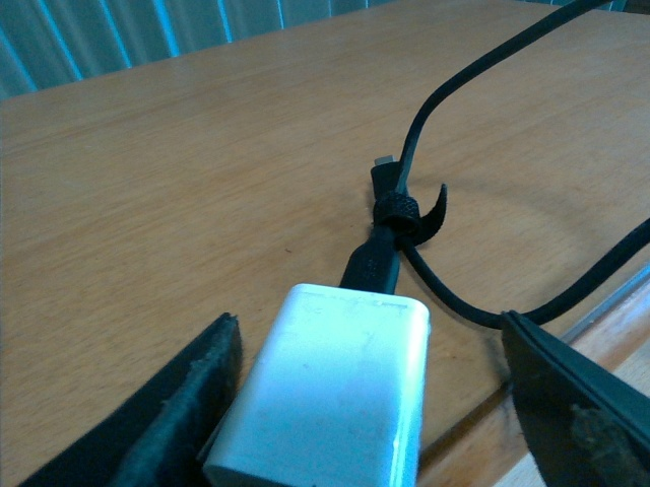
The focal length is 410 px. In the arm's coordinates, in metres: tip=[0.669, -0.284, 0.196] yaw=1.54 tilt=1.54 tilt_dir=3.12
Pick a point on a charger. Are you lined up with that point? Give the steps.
Charger: at (331, 392)
Spot straight below the gripper: (360, 333)
Offset right in the image ≈ -0.006 m
Offset up in the image ≈ -0.022 m
Image right, in the arm's axes = (cos(yaw), sin(yaw)) = (cos(1.54), sin(1.54)) = (0.031, 1.000)
Image up, in the arm's axes = (-sin(yaw), cos(yaw)) = (-1.000, 0.031)
Move = offset right * image right + offset up * image up = -0.006 * (0.031, 1.000) + (-0.022) * (-1.000, 0.031) = (0.022, -0.007) m
Target = tip + move = (0.669, -0.284) + (0.022, -0.007) = (0.691, -0.291) m
Distance to move = sqrt(0.022^2 + (-0.007)^2) = 0.023 m
Lined up (within 0.02 m)? 0.023 >= 0.02, so no
